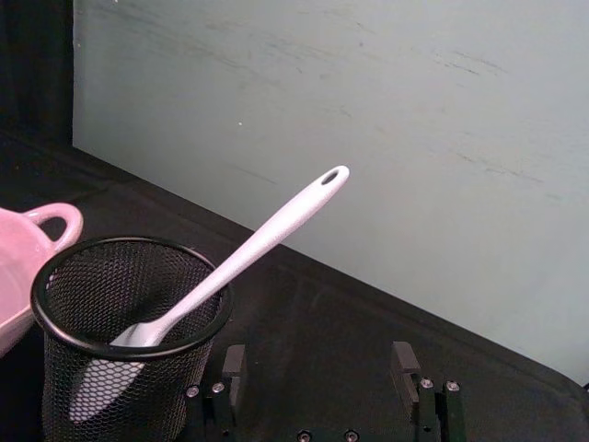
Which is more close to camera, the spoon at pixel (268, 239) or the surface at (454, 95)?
spoon at pixel (268, 239)

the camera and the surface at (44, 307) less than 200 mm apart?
yes

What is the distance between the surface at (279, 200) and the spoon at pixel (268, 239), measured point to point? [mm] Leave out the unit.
595

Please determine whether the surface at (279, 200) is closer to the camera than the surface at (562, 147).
no

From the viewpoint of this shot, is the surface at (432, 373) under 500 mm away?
yes

